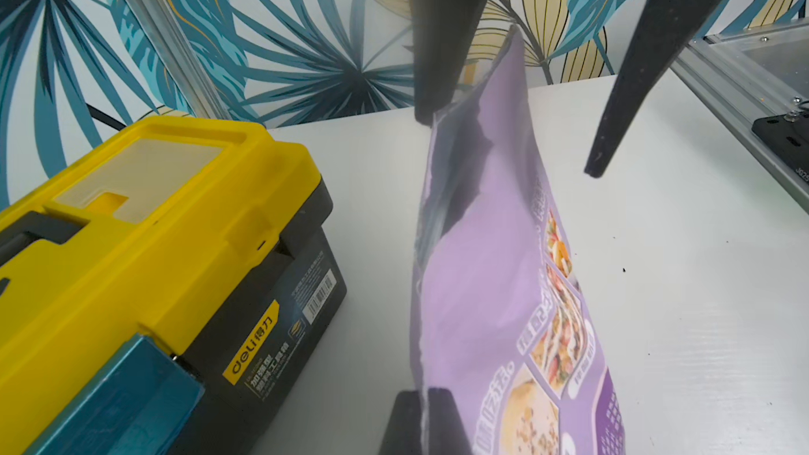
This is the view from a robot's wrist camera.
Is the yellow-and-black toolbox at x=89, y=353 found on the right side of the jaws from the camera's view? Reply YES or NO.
NO.

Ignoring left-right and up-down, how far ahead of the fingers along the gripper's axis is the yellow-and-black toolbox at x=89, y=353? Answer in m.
0.063 metres.

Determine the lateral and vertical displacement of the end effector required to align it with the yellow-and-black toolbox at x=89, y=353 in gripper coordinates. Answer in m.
0.152 metres to the left, 0.056 metres down.

